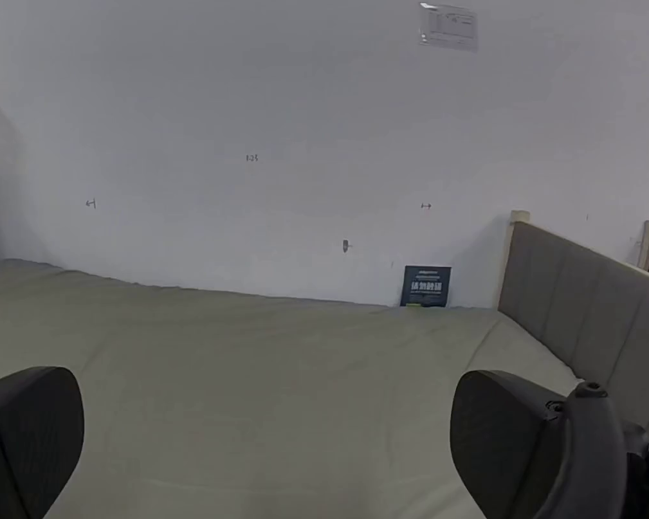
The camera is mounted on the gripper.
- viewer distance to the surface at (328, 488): 51.0 centimetres
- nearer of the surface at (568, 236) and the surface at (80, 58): the surface at (80, 58)
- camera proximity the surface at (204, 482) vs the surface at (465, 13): the surface at (204, 482)
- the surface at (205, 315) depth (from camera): 102.6 centimetres
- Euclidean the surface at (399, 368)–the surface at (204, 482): 51.9 centimetres
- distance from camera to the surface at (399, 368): 85.6 centimetres
